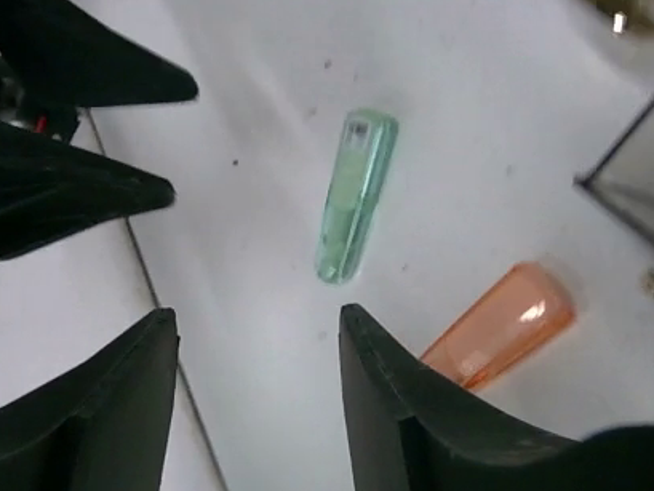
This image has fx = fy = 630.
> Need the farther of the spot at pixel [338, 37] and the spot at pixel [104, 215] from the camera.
That would be the spot at pixel [338, 37].
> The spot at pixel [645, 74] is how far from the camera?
Estimated at 8.9 in.
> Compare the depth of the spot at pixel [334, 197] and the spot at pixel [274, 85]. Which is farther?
The farther one is the spot at pixel [274, 85].
